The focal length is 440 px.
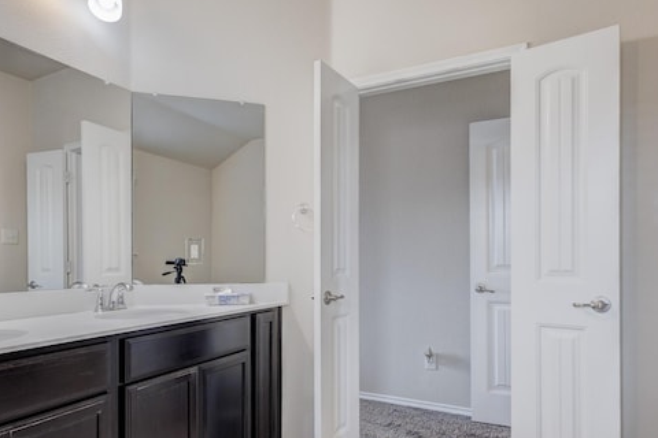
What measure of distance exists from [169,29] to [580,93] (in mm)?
2025

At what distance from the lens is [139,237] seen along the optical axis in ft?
7.39

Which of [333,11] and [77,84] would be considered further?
[333,11]

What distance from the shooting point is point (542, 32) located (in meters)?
2.17

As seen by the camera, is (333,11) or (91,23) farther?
(333,11)

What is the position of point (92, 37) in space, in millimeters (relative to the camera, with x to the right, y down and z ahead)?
(-1153, -881, 2145)

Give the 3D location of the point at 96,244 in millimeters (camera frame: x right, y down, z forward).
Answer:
(-1127, 123, 2084)

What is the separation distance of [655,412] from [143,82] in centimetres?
282

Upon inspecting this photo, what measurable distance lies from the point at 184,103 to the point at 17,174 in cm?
92

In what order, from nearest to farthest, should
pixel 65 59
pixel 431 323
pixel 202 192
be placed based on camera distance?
1. pixel 65 59
2. pixel 202 192
3. pixel 431 323

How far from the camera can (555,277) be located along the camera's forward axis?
6.54 feet

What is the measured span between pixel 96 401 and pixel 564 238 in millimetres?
1953

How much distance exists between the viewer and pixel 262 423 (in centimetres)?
223

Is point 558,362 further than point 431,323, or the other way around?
point 431,323

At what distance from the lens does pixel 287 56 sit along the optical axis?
2561 millimetres

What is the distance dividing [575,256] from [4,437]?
215cm

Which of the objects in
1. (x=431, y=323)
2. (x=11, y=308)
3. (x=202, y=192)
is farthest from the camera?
(x=431, y=323)

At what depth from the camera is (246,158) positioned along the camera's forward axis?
2497 millimetres

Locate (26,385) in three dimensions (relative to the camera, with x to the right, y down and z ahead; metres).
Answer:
(-0.87, 0.48, 1.21)

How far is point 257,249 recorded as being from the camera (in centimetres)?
246

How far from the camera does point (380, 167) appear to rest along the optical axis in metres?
3.59

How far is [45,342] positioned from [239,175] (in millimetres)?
1403

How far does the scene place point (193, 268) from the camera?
2372mm
